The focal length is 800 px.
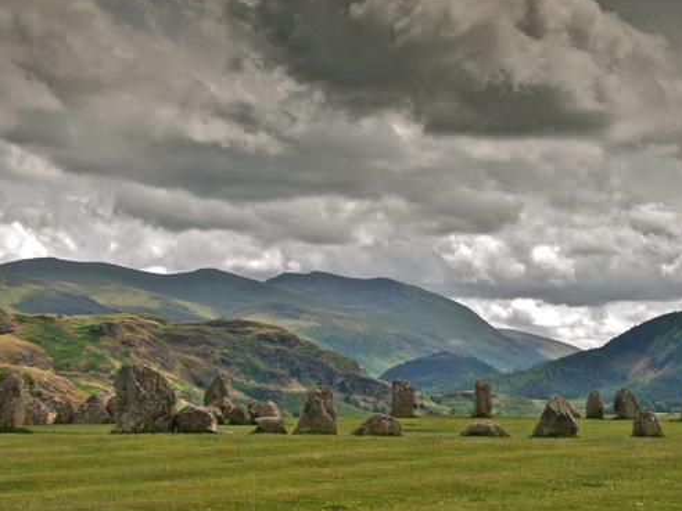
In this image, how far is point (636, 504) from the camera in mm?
33765

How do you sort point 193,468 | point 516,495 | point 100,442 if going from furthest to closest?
point 100,442, point 193,468, point 516,495

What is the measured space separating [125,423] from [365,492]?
31.4 meters

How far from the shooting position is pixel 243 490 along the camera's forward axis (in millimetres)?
38250

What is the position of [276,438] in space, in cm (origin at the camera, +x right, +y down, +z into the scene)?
(-453, 1307, 5704)

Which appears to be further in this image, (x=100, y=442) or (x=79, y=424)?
(x=79, y=424)

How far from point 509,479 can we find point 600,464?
23.4 feet

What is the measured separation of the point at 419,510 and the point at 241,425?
41.7 m

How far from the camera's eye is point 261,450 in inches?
1982

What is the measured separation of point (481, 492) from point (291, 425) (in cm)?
3727

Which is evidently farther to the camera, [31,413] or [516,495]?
[31,413]

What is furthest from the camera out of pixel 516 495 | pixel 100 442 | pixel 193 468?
pixel 100 442

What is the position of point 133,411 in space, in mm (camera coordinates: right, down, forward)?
(-16046, 12263, 63290)

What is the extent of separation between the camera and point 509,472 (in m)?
41.8

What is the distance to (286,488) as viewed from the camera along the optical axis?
128 feet

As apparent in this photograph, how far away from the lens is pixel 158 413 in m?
63.4

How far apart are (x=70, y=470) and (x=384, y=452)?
1817 centimetres

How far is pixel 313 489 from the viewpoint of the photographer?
1512 inches

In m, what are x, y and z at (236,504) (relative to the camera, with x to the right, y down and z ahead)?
(-4.59, 11.06, 35.46)

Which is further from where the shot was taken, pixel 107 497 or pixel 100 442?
pixel 100 442

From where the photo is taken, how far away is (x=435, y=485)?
38.8 m

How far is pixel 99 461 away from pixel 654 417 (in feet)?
132

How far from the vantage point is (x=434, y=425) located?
72.7 m
